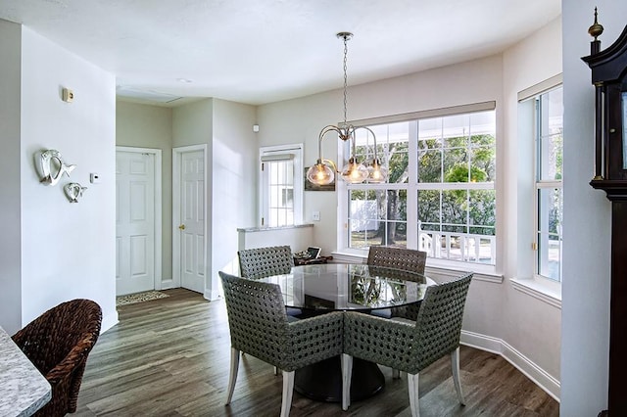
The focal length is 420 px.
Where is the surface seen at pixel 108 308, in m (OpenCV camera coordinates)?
(-2.13, 1.04, 4.32)

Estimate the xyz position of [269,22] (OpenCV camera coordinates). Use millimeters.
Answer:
(-309, -1324, 2951)

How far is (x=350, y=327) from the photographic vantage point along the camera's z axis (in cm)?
257

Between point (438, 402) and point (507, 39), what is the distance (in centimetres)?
276

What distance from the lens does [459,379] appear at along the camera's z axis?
9.69 feet

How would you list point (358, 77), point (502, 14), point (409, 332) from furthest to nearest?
point (358, 77) > point (502, 14) > point (409, 332)

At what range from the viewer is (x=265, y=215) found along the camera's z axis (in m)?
5.89

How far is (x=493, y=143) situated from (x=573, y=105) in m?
2.30

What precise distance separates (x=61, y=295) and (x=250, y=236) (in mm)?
1907

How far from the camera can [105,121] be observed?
13.9 ft

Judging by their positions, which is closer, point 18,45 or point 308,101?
point 18,45

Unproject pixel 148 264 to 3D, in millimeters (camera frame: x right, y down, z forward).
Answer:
(-2372, 809, 5977)

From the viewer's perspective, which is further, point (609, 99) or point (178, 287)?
point (178, 287)

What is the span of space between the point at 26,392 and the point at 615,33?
211 centimetres

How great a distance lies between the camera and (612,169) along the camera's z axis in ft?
4.37

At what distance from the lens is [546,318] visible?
9.82 ft

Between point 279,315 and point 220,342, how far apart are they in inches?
71.8

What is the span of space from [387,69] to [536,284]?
2358mm

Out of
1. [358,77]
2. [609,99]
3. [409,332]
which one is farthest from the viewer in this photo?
[358,77]

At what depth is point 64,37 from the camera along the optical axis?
10.9ft

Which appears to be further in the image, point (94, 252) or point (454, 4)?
point (94, 252)

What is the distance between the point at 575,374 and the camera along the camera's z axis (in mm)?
1560

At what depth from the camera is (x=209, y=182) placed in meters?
5.45
